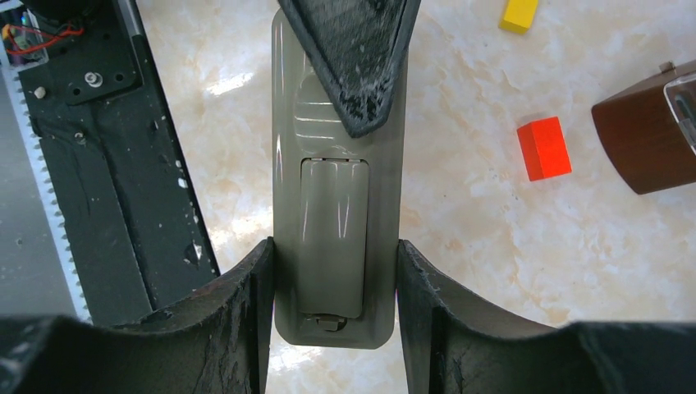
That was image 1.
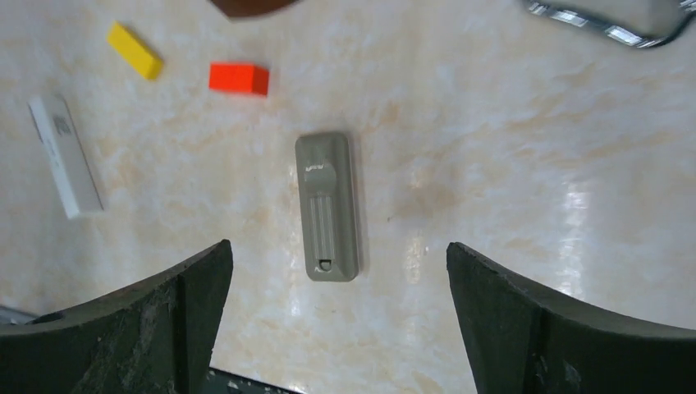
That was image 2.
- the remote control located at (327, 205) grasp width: 48 mm
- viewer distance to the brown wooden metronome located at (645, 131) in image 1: 284 mm
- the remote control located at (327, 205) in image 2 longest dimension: 131 mm
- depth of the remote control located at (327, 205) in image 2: 317 mm
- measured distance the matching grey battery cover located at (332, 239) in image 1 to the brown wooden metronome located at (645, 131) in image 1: 301 mm
